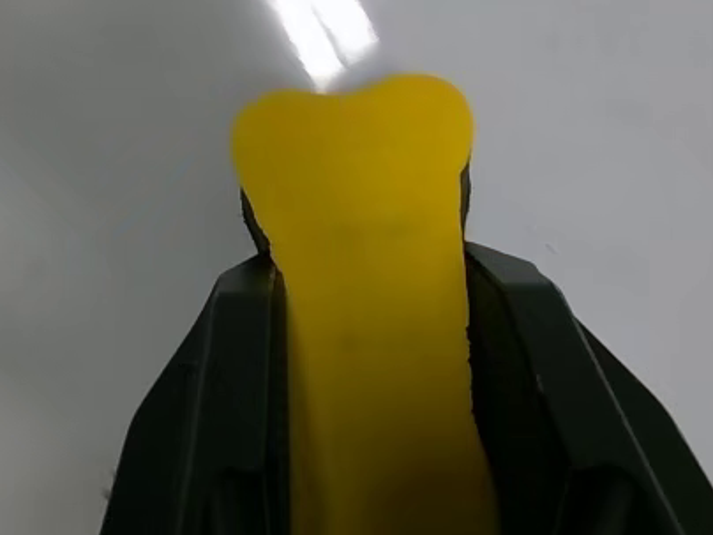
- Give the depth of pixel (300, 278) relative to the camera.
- 82 millimetres
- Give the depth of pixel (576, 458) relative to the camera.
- 64 millimetres
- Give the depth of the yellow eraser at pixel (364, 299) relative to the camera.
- 82 millimetres
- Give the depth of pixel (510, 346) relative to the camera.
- 76 millimetres
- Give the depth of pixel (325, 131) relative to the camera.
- 88 millimetres
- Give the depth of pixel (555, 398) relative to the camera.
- 69 millimetres
